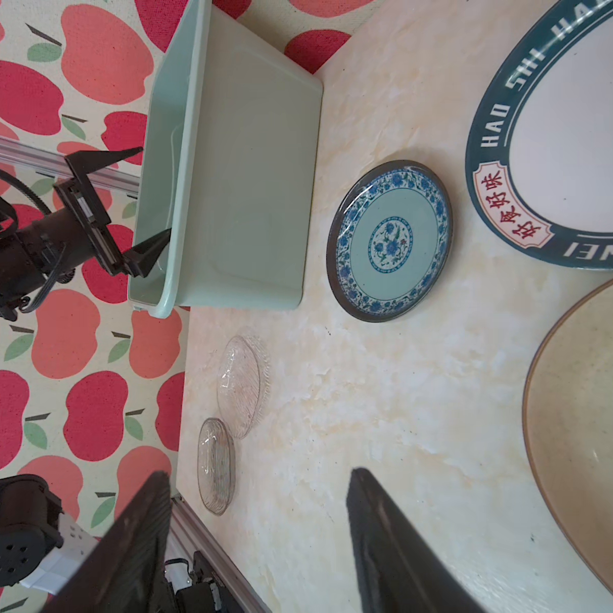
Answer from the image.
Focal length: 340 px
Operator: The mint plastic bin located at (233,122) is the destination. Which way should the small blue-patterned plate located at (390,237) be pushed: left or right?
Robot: left
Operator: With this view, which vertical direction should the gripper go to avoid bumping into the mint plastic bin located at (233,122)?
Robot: down
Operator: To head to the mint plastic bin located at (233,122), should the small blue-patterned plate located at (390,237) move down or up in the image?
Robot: up
